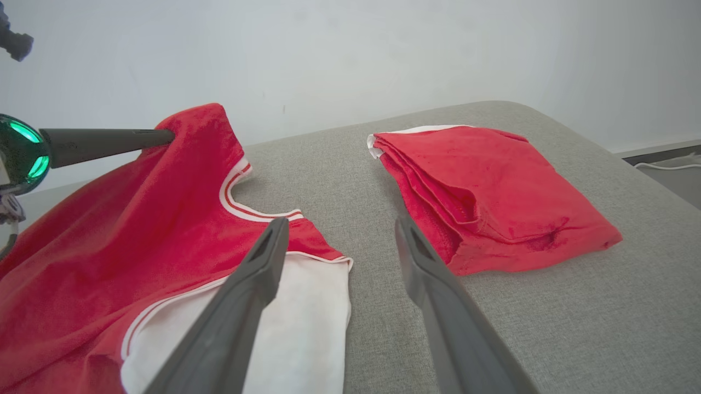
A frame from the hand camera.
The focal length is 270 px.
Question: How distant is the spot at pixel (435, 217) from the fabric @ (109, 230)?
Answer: Taking depth into account, the fabric @ (109, 230) and the spot at pixel (435, 217) are 25.8 centimeters apart.

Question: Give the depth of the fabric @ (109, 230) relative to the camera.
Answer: Seen from the camera, the fabric @ (109, 230) lies at a depth of 21.1 centimeters.

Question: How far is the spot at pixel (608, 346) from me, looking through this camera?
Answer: In this image, the depth of the spot at pixel (608, 346) is roughly 15.1 centimeters.

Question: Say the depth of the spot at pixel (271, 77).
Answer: The range from the camera to the spot at pixel (271, 77) is 51.9 centimeters.

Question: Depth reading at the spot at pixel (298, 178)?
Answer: Measured from the camera, the spot at pixel (298, 178) is 31.3 centimeters away.

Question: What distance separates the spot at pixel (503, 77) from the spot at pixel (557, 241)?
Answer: The straight-line distance between the spot at pixel (503, 77) and the spot at pixel (557, 241) is 51.0 centimeters.

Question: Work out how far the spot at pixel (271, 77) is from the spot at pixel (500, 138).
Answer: Taking depth into account, the spot at pixel (271, 77) and the spot at pixel (500, 138) are 43.3 centimeters apart.

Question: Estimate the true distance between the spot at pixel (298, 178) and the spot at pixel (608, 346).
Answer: Straight-line distance, the spot at pixel (298, 178) to the spot at pixel (608, 346): 29.1 centimeters.

